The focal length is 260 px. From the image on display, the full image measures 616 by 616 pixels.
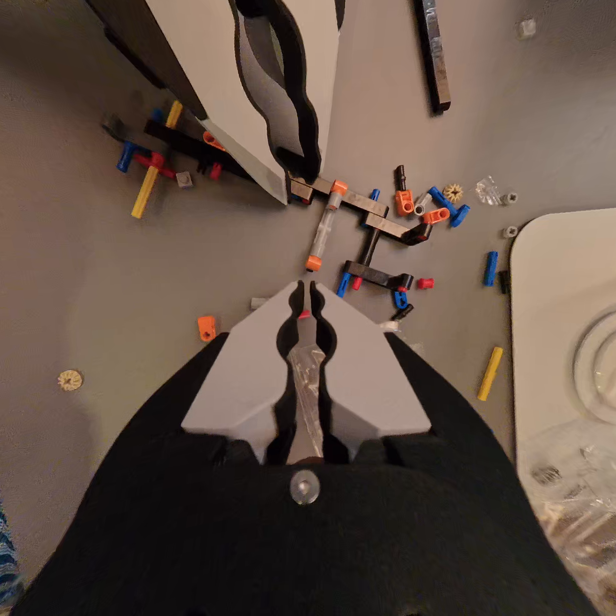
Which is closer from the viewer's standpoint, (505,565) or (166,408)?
(505,565)

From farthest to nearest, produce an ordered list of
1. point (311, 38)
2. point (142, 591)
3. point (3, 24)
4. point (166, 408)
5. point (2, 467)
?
point (2, 467), point (3, 24), point (311, 38), point (166, 408), point (142, 591)

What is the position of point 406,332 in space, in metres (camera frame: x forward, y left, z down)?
(0.180, -0.068, 0.017)

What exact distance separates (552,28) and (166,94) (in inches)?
9.83

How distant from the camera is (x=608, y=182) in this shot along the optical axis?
18.1 cm

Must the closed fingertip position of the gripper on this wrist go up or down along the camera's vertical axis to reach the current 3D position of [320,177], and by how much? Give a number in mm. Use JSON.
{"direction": "up", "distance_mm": 66}

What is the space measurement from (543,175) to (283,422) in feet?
0.764

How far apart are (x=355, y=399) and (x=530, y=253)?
0.188 m

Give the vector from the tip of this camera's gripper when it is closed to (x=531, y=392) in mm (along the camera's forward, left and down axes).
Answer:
(35, -161, 76)

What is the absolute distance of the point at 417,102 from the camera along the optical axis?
167mm

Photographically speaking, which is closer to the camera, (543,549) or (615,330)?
(543,549)

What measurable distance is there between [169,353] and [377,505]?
159 mm

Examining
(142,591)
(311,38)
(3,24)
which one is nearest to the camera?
(142,591)

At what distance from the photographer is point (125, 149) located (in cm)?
14.7

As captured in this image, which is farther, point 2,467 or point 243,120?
point 2,467

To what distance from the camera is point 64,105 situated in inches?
5.93

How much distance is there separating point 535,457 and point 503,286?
13.0cm

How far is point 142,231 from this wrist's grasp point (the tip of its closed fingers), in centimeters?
10.9

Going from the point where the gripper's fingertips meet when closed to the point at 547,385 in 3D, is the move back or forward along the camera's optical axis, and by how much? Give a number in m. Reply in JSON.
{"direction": "forward", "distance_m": 0.035}

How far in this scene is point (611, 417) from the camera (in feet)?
0.615

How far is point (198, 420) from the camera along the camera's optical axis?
6.5 centimetres

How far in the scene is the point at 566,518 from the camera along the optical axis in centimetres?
19.7

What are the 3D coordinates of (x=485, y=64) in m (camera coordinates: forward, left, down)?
(0.167, -0.115, -0.158)

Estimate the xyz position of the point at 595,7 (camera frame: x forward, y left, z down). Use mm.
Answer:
(169, -188, -196)

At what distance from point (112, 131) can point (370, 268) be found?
0.531ft

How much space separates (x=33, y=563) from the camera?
172 millimetres

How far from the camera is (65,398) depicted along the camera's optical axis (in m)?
0.165
